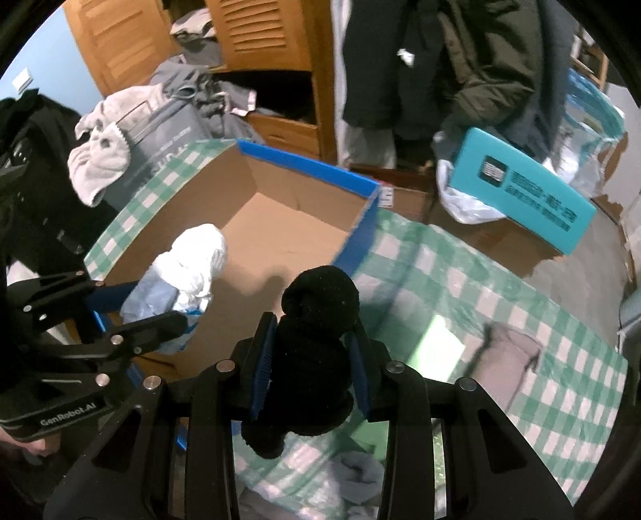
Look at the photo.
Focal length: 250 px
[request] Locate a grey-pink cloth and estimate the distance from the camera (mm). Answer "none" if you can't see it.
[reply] x=509, y=360, 188 millimetres
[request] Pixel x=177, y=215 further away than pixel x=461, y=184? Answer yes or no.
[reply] No.
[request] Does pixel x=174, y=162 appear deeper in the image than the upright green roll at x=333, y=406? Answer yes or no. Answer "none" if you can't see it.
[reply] none
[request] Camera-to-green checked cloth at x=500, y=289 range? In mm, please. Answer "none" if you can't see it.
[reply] Roughly 263 millimetres from the viewpoint.
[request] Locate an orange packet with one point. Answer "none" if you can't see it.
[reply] none
